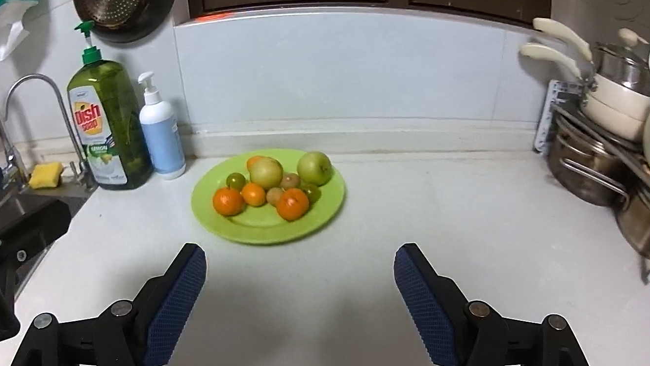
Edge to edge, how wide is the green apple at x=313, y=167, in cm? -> 5.1 cm
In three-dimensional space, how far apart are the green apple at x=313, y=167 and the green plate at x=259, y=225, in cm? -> 10.9 cm
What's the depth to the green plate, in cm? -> 38.5 cm
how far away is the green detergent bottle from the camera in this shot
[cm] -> 38.5 cm
